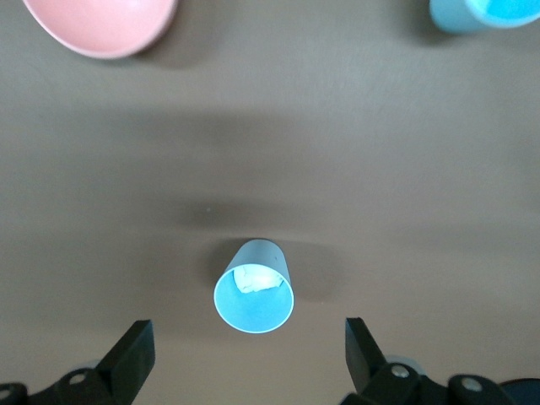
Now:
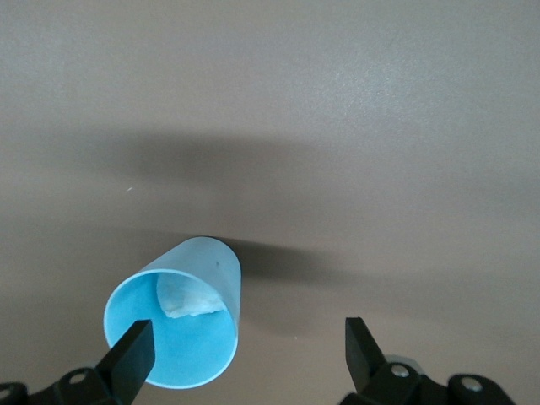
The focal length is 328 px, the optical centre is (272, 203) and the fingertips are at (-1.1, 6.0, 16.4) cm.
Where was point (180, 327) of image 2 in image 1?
[251, 298]
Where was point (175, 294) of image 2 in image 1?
[245, 279]
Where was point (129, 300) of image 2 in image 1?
[223, 286]
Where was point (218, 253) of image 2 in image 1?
[273, 251]
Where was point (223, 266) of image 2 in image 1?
[279, 259]
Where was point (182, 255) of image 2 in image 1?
[249, 254]
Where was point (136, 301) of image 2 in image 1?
[225, 287]
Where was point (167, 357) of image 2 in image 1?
[248, 317]
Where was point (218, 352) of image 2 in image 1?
[280, 311]
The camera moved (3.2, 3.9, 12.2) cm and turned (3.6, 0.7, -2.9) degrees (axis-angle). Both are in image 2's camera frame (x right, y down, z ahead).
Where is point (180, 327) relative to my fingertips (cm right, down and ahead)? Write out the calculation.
Same point in image 1: (251, 298)
Lens distortion: small
With the camera's turn undone = (251, 298) rotated by (-3.6, -0.7, 2.9) degrees = (241, 320)
Shift in x = 241 - 180 = 61 px
Pixels from centre = 241 - 272 = -31 px
Depth = (focal length * move right - pixels from centre * move ahead) / shift = (328 * 3.2 - (-31) * 12.2) / 61 = (1049.6 - (-378.2)) / 61 = 1427.8 / 61 = 23.4 cm
Right of the camera = (x - centre x) * depth / focal length = (180 - 272) * 23.4 / 328 = -6.6 cm
Down from the camera = (y - centre y) * depth / focal length = (327 - 203) * 23.4 / 328 = 8.8 cm
From the fingertips = (right, down, depth) - fingertips = (-6.6, 8.8, 23.4) - (-1.1, 6.0, 16.4) = (-5.5, 2.8, 7.0) cm
If I closed now, would that point be between the fingertips? no
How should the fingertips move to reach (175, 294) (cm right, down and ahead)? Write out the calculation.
Same point in image 1: (245, 279)
Lens distortion: small
With the camera's turn undone = (245, 279) rotated by (-3.6, -0.7, 2.9) degrees = (236, 300)
Shift in x = 236 - 175 = 61 px
Pixels from centre = 236 - 272 = -36 px
Depth = (focal length * move right - pixels from centre * move ahead) / shift = (328 * 3.2 - (-36) * 12.2) / 61 = (1049.6 - (-439.2)) / 61 = 1488.8 / 61 = 24.4 cm
Right of the camera = (x - centre x) * depth / focal length = (175 - 272) * 24.4 / 328 = -7.2 cm
Down from the camera = (y - centre y) * depth / focal length = (294 - 203) * 24.4 / 328 = 6.8 cm
From the fingertips = (right, down, depth) - fingertips = (-7.2, 6.8, 24.4) - (-1.1, 6.0, 16.4) = (-6.1, 0.8, 8.0) cm
If I closed now, would that point be between the fingertips? no
